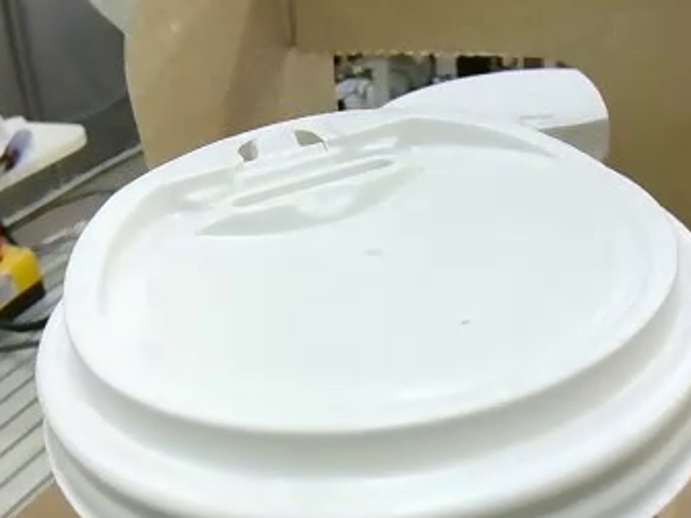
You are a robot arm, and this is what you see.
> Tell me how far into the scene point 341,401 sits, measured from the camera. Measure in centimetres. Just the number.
6.7
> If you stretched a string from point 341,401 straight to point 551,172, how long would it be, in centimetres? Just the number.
5.0
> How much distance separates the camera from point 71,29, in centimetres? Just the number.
326.0
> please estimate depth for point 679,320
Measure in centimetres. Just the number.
7.7
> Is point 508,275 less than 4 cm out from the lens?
Nope.
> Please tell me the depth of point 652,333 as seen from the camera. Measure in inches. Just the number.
2.8
